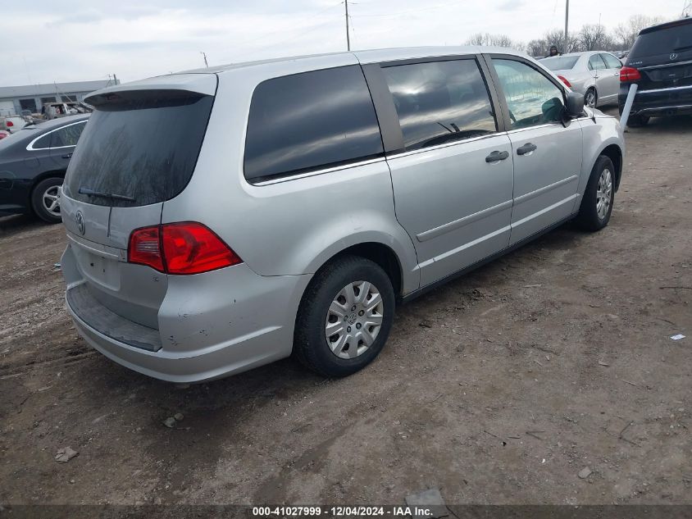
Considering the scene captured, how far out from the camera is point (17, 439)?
2.99 m

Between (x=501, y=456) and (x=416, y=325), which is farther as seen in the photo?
(x=416, y=325)

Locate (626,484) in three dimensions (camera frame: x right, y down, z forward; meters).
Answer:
(1.18, 0.94, 2.27)

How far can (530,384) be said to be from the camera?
3023 millimetres

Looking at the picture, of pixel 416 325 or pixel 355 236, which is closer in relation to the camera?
pixel 355 236

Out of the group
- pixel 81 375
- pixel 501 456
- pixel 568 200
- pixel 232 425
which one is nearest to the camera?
pixel 501 456

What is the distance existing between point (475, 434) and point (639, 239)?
338 centimetres

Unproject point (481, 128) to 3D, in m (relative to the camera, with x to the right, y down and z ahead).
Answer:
(0.97, -0.94, 3.87)

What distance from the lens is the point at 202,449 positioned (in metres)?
2.77

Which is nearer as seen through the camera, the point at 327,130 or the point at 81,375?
the point at 327,130

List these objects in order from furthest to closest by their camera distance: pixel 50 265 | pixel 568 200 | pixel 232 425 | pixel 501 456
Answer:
pixel 50 265 → pixel 568 200 → pixel 232 425 → pixel 501 456

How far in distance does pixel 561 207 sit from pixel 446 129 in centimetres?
167

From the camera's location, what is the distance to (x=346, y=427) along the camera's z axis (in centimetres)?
282

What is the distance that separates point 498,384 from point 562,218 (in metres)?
2.35

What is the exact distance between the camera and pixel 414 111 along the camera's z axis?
3.47 m

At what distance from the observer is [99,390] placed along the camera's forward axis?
3392mm

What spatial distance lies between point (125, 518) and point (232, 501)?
0.46 metres

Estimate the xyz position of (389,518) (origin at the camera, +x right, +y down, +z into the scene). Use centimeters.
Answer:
(18, 107, 224)

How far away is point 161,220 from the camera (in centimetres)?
253

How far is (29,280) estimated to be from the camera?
5612 millimetres

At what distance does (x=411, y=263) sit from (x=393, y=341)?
58 centimetres

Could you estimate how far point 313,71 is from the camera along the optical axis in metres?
3.08

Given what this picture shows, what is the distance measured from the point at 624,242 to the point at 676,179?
2831 mm
